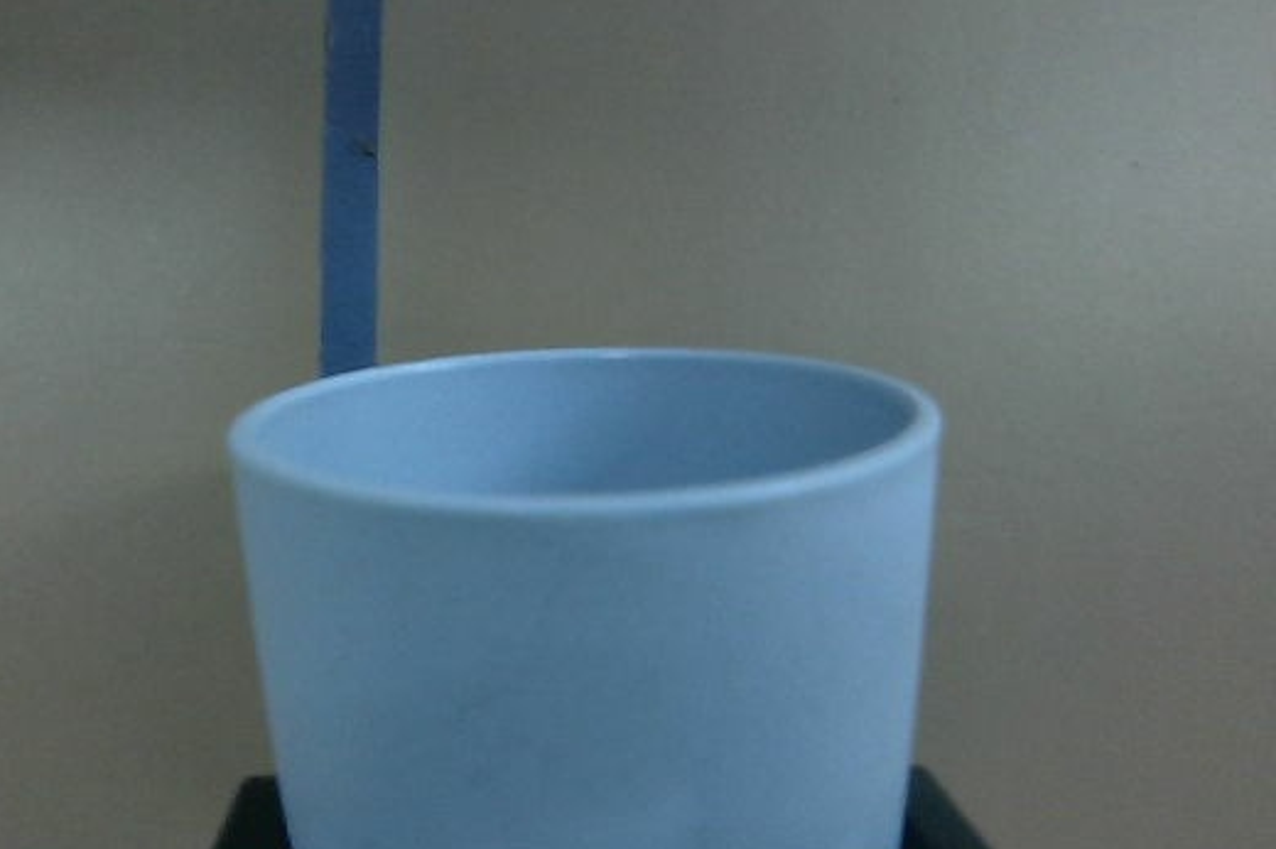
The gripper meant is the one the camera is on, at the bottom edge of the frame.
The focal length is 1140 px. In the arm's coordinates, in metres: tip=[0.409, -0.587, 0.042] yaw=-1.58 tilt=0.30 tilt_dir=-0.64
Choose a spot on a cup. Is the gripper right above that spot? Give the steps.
Cup: pixel (590, 651)
Spot straight below the gripper: (579, 815)
Offset right in the image ≈ -0.006 m
Offset up in the image ≈ 0.026 m
Image right, in the arm's axes = (cos(yaw), sin(yaw)) = (cos(-1.58), sin(-1.58)) = (-0.009, -1.000)
Image up, in the arm's axes = (-sin(yaw), cos(yaw)) = (1.000, -0.009)
Move = offset right × image right + offset up × image up = -0.006 × (-0.009, -1.000) + 0.026 × (1.000, -0.009) = (0.026, 0.006) m
Target = tip + move = (0.409, -0.587) + (0.026, 0.006) = (0.435, -0.581) m
Length of the move = √(0.026² + 0.006²) = 0.027 m
Lined up (within 0.02 m)? 0.027 ≥ 0.02, so no
